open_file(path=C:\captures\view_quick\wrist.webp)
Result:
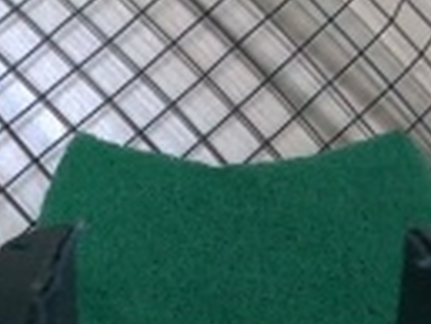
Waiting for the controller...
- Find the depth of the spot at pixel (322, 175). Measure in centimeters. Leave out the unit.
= 19.2
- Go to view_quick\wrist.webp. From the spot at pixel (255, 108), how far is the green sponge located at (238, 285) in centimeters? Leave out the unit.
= 5.3
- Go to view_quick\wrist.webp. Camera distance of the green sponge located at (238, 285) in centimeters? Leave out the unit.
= 18.4
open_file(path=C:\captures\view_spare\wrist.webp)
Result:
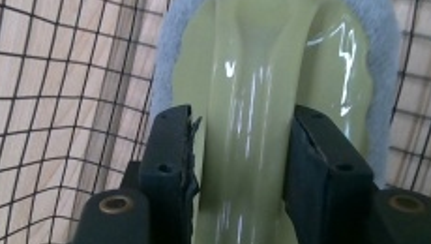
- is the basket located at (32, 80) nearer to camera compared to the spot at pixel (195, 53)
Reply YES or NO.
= NO
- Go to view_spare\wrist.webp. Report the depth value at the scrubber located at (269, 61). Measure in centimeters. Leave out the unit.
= 9.2
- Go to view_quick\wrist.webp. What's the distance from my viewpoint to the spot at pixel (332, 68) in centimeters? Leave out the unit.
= 21.6
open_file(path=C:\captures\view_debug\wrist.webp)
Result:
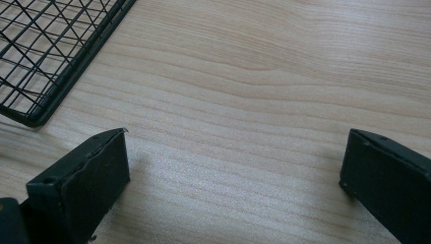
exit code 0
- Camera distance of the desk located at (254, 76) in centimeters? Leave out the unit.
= 12.0
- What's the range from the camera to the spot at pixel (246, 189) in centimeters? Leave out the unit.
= 9.4
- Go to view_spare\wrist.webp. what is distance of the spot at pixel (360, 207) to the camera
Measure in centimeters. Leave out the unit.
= 7.6
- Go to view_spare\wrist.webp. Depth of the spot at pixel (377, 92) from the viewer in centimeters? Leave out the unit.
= 10.8
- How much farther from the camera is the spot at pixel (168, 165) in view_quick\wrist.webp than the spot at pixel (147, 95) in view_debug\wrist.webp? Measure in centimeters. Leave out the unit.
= 7.6
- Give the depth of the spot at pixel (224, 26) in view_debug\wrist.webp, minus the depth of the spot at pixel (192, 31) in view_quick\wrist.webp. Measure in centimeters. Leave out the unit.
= -7.8
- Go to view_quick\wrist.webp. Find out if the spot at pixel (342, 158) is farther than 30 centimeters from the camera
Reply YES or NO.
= NO
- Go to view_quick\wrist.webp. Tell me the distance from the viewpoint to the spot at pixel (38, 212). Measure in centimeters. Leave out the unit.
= 19.4
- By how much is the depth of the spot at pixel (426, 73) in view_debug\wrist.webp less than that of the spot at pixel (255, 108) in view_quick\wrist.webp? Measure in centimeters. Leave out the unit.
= 8.8
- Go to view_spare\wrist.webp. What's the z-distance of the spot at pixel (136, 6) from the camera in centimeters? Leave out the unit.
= 16.5
